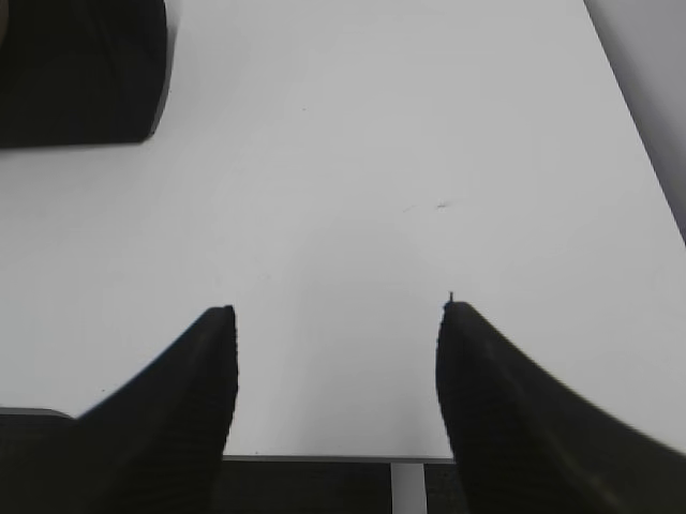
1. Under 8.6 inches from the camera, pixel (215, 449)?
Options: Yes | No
Yes
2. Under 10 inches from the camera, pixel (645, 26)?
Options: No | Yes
No
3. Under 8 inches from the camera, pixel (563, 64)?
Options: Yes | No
No
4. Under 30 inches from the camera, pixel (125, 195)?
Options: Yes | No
Yes
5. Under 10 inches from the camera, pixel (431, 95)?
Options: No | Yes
No
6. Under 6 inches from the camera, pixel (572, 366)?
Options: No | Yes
No
